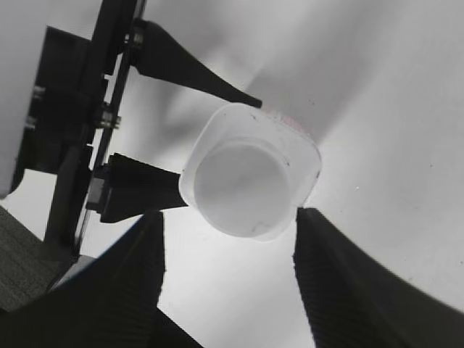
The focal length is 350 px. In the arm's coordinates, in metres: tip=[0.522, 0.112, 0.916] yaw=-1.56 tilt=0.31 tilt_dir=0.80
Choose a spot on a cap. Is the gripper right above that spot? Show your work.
Cap: pixel (243, 185)
Going straight down, the gripper lands at: (239, 216)
Offset right in the picture ≈ 0.001 m
Offset up in the picture ≈ 0.012 m
Picture right, in the arm's axes = (cos(yaw), sin(yaw)) = (cos(-1.56), sin(-1.56)) = (0.011, -1.000)
Picture up, in the arm's axes = (-sin(yaw), cos(yaw)) = (1.000, 0.011)
Move = offset right · picture right + offset up · picture up = 0.001 · (0.011, -1.000) + 0.012 · (1.000, 0.011) = (0.012, -0.001) m
Goal = tip + move = (0.522, 0.112) + (0.012, -0.001) = (0.534, 0.111) m
Distance to move = √(0.012² + (-0.001)²) = 0.012 m
Lined up (within 0.02 m)? 0.012 < 0.02, so yes
